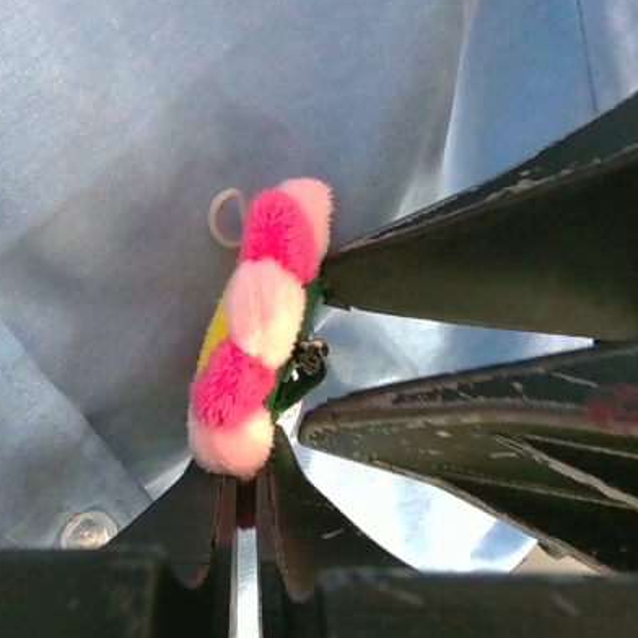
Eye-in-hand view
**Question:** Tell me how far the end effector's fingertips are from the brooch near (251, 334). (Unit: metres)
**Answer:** 0.054 metres

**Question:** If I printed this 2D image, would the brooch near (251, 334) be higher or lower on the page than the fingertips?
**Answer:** higher

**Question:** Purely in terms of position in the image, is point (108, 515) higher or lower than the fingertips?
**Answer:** lower

